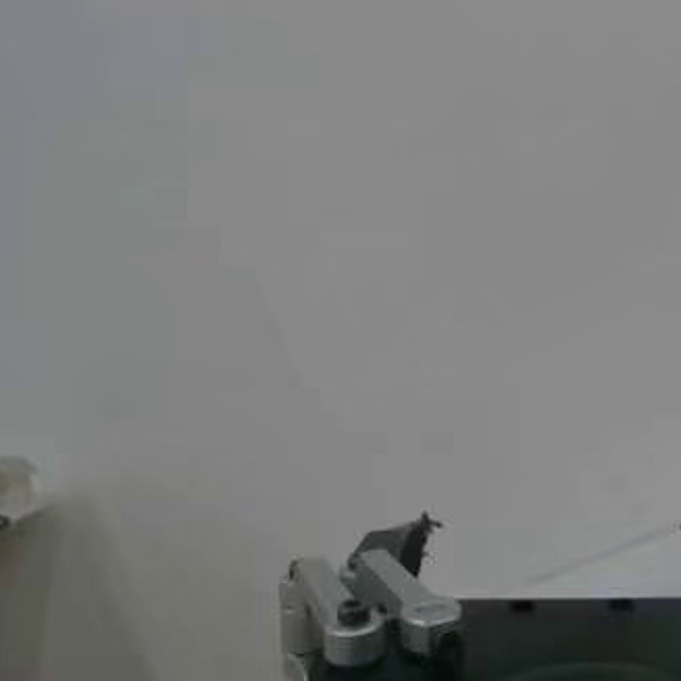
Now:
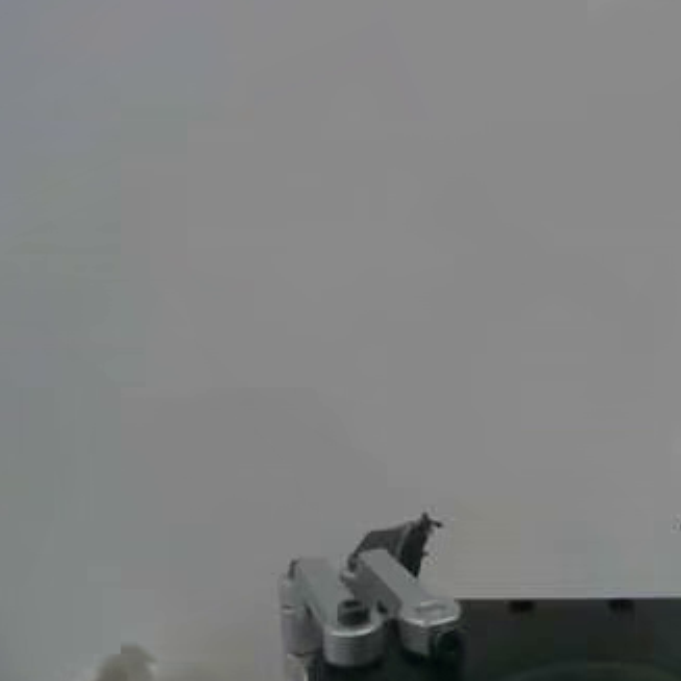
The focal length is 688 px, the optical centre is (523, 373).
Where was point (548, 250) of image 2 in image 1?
[531, 211]
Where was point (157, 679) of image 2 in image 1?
[37, 491]
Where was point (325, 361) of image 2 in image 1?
[289, 244]
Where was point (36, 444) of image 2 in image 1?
out of view
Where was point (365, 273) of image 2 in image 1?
[352, 174]
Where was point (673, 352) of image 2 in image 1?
[613, 342]
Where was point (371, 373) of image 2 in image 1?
[329, 270]
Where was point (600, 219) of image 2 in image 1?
[587, 198]
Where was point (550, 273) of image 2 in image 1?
[526, 233]
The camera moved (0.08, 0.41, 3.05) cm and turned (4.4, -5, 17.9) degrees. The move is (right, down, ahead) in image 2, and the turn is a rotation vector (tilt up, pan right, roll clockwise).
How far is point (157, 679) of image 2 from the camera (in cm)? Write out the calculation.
In image 1: (37, 491)
Lens distortion: too large to triangulate
Depth by eye ≈ 65.3 cm
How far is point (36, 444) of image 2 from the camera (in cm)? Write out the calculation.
In image 1: out of view, so can't triangulate
Depth by eye ≈ 63.9 cm
